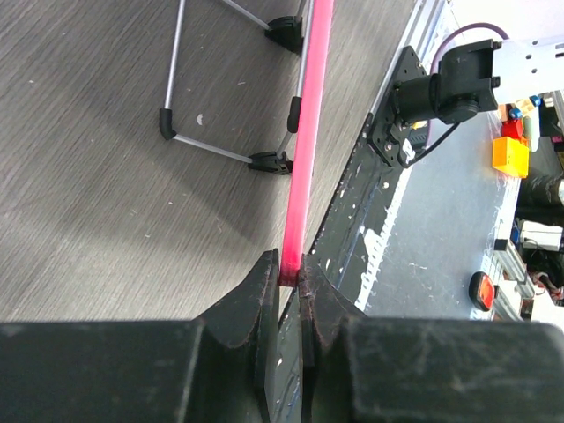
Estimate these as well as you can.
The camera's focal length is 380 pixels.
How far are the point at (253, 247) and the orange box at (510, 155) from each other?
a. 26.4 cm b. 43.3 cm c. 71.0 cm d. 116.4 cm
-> c.
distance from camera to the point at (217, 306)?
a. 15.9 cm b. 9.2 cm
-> b.
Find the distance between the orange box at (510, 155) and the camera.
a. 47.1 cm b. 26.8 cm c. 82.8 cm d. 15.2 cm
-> c.
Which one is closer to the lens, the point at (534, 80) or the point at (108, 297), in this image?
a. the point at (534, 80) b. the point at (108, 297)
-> b.
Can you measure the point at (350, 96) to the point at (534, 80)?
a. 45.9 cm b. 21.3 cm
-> b.
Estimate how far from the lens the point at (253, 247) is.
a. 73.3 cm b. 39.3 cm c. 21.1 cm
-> b.
